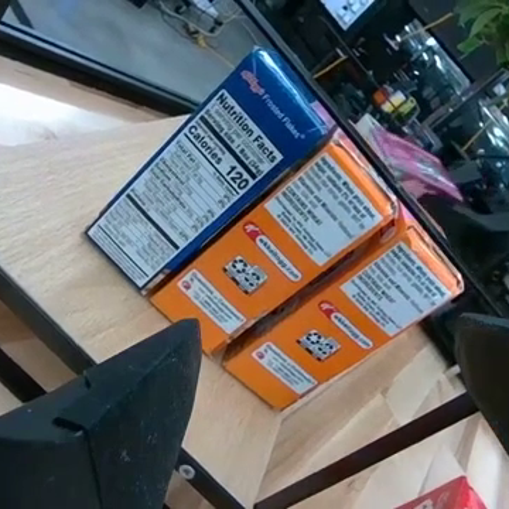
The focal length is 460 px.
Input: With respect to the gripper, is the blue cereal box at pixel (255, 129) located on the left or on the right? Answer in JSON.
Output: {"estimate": "left"}
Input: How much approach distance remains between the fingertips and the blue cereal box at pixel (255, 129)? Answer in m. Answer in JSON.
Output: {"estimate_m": 0.081}
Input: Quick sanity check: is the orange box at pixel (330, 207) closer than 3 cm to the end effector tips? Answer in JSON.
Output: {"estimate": false}
